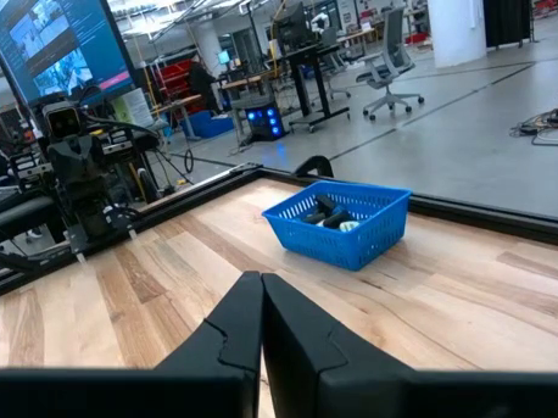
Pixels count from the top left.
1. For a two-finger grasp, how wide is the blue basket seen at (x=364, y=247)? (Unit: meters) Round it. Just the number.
0.17
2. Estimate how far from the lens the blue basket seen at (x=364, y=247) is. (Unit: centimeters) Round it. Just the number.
43
